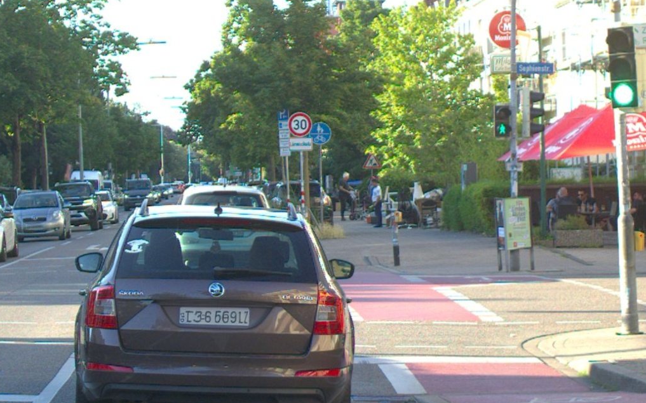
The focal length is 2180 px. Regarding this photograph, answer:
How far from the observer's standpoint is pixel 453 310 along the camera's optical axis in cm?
2605

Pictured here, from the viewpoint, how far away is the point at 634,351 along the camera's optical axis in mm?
20402

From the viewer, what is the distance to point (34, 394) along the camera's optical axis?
16.3 metres

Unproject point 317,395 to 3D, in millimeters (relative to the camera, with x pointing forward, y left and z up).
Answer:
(12412, 33, -1102)

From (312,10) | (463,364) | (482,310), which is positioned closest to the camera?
(463,364)

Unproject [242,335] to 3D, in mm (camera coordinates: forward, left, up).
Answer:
(12443, 458, -763)

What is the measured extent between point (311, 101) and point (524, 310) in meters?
32.1

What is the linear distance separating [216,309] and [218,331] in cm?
20

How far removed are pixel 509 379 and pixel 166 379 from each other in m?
6.53

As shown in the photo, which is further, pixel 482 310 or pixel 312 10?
pixel 312 10

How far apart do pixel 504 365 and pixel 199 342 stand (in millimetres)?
7613

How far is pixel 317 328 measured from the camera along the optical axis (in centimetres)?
1249

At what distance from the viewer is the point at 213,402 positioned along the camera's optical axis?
12324 millimetres

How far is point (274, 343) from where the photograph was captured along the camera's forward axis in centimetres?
1242

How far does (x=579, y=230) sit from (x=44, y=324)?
24.1m

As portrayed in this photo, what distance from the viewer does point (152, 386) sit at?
12.4 meters

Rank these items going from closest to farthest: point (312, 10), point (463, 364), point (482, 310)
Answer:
1. point (463, 364)
2. point (482, 310)
3. point (312, 10)

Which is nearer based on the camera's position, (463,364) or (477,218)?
(463,364)

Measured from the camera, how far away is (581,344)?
70.6ft

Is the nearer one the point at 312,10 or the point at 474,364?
the point at 474,364

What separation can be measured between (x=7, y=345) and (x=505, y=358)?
4739 millimetres

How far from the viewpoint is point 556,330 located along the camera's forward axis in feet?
76.7

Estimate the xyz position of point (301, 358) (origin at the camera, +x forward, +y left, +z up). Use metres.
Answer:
(12.51, 0.12, -0.90)
